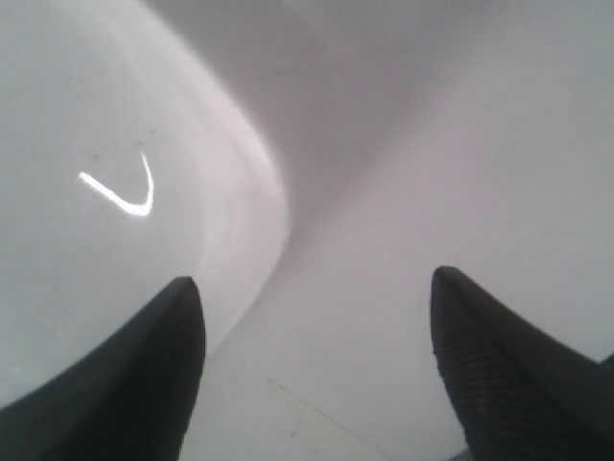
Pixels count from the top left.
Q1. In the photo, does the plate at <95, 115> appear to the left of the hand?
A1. yes

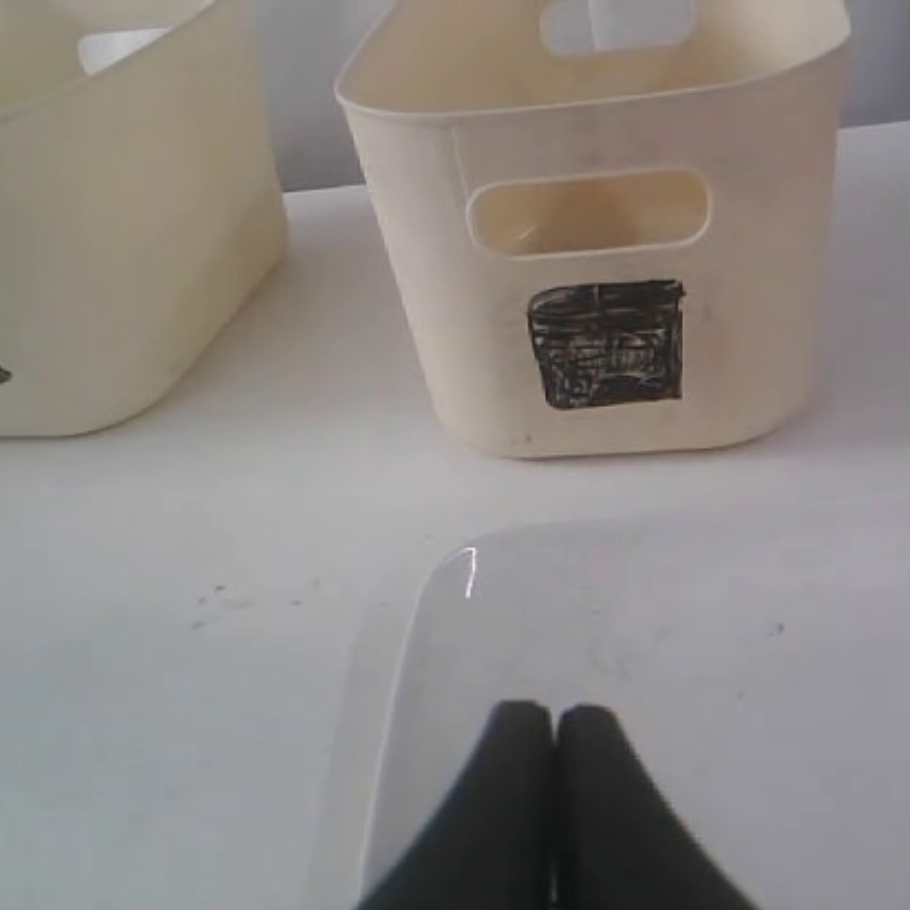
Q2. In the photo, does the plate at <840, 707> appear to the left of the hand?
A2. no

